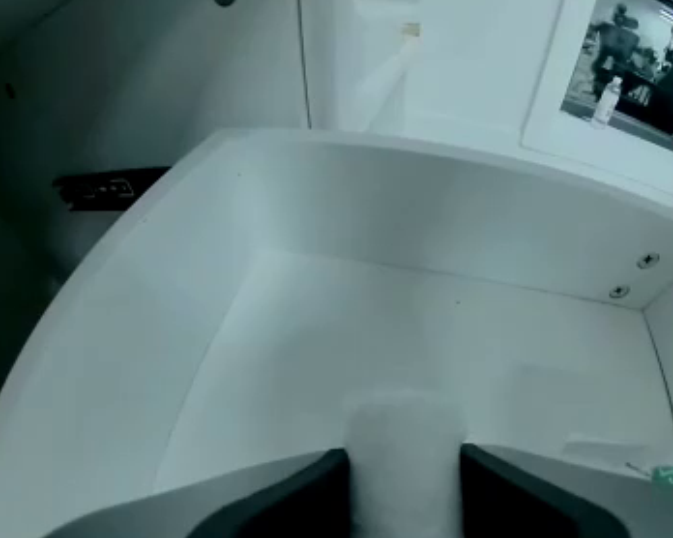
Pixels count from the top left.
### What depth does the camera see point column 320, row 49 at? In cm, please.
~15.4 centimeters

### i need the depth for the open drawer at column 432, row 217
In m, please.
~0.176 meters

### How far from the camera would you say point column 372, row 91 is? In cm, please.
~29.2 centimeters

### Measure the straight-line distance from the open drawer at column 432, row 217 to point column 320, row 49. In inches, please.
~4.7 inches

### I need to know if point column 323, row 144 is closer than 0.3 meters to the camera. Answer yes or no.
yes

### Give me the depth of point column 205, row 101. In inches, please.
~7.0 inches

